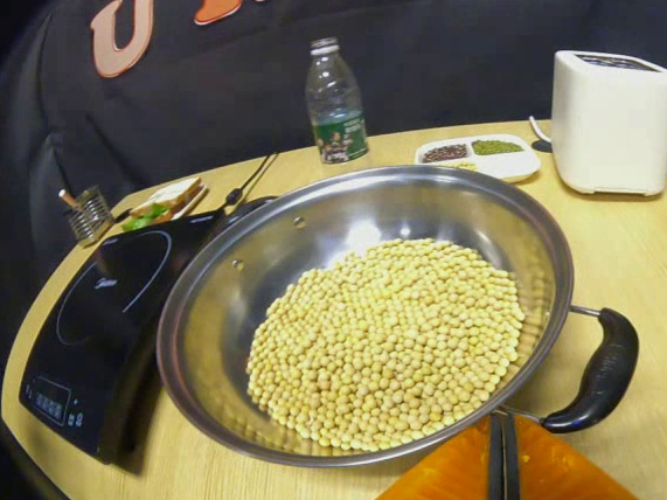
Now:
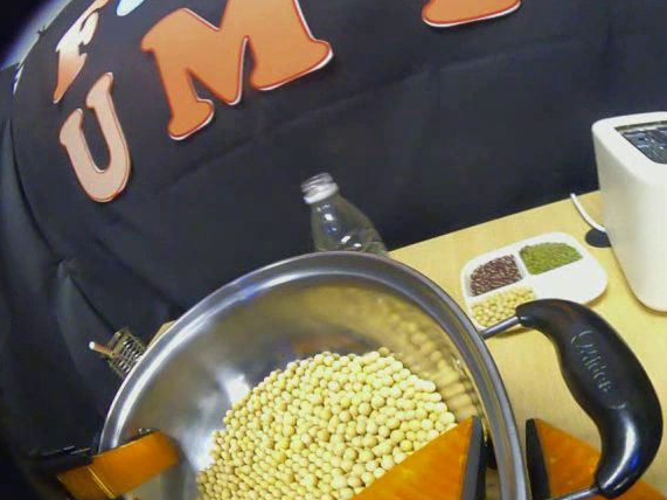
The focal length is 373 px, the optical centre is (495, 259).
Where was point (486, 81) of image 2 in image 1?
[481, 14]
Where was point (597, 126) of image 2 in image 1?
[561, 53]
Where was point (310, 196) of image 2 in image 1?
[315, 50]
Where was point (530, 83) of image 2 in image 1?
[518, 23]
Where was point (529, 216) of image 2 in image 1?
[488, 126]
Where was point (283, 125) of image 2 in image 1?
[297, 21]
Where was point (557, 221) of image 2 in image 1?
[511, 130]
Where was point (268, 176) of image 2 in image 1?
[270, 60]
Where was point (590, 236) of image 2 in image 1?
[536, 144]
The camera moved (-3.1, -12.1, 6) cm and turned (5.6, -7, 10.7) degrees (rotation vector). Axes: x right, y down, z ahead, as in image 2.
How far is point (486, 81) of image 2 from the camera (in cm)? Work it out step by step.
In image 1: (481, 14)
Lens distortion: too large to triangulate
Depth ≈ 53.1 cm
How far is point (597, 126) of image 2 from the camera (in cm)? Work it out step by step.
In image 1: (561, 53)
Lens distortion: too large to triangulate
Depth ≈ 38.8 cm
